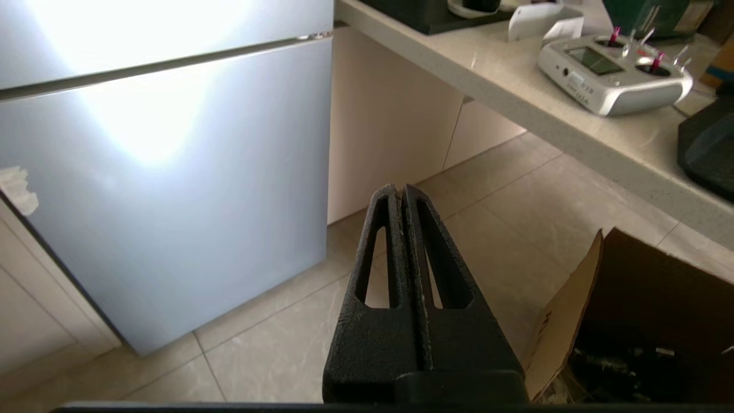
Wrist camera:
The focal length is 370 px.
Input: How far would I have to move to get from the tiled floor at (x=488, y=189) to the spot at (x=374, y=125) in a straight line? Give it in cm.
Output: 78.9 cm
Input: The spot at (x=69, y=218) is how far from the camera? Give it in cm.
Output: 66.8 cm
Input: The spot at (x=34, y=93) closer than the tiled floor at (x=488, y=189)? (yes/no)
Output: yes
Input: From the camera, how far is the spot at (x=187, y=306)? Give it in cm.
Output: 100.9 cm
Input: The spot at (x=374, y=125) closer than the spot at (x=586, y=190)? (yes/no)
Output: yes
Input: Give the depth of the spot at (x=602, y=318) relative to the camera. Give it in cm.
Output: 122.5 cm
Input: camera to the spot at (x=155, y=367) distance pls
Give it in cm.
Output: 103.8 cm
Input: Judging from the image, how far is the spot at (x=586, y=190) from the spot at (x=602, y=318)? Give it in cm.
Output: 76.9 cm
